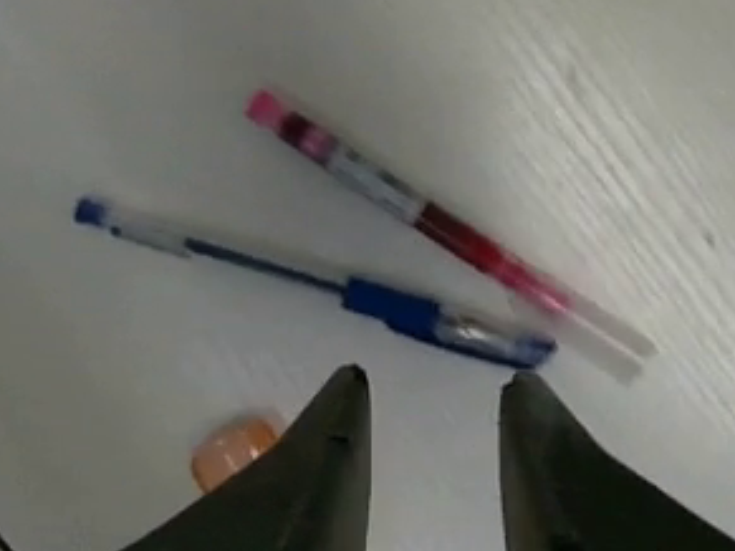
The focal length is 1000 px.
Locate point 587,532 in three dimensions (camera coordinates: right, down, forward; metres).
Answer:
(0.019, 0.022, 0.085)

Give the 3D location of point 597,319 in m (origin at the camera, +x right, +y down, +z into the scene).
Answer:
(0.070, 0.013, 0.299)

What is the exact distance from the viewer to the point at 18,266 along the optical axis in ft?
1.03

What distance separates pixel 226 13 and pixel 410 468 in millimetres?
149

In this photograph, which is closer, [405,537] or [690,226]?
[690,226]

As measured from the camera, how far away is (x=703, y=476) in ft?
1.00

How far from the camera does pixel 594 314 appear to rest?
29.9cm

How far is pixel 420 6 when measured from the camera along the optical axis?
288mm

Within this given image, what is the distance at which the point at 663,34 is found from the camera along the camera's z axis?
0.926 ft

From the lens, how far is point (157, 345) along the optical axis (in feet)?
1.03

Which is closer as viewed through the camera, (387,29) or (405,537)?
(387,29)

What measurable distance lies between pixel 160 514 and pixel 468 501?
98 mm

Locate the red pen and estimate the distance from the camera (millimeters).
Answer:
[448,236], 296 millimeters

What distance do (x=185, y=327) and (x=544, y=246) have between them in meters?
0.11

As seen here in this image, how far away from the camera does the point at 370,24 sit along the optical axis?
29.1 cm

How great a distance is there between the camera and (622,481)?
0.320 feet

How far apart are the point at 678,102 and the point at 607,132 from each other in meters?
0.02
